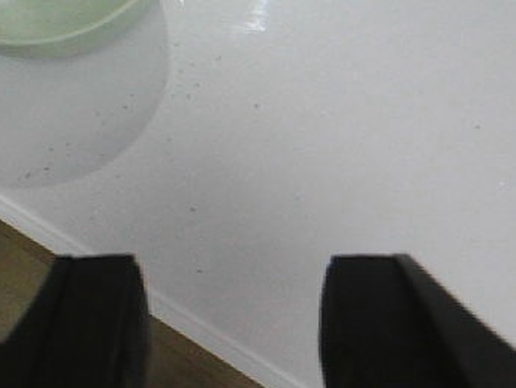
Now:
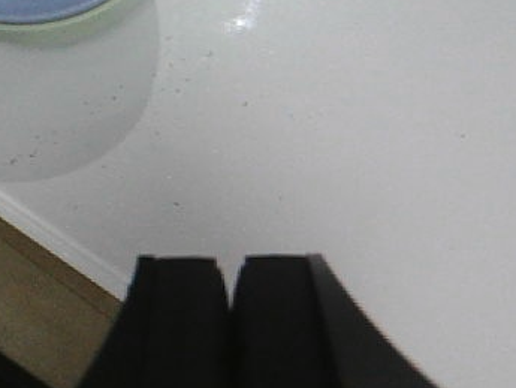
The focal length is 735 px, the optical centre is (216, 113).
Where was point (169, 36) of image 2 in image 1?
[178, 42]
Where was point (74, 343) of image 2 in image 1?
hidden
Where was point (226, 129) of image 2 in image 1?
[239, 132]
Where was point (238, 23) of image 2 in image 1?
[246, 25]
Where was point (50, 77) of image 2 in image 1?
[61, 89]
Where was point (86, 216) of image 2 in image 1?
[103, 226]
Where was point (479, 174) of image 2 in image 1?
[496, 164]
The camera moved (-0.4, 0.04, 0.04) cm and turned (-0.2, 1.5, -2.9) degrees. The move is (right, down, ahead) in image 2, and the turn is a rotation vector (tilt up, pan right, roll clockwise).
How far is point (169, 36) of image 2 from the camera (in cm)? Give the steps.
Match in image 1: (178, 42)
Lens distortion: small
Without the rotation = (178, 42) rotated by (0.2, -1.5, 2.9) degrees = (162, 37)
Disparity in x = 162 - 169 = -7 px, too small to triangulate
Depth by eye ≈ 37.9 cm
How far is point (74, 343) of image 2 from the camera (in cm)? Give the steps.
Match in image 1: hidden, so can't triangulate
Depth by eye ≈ 104.4 cm
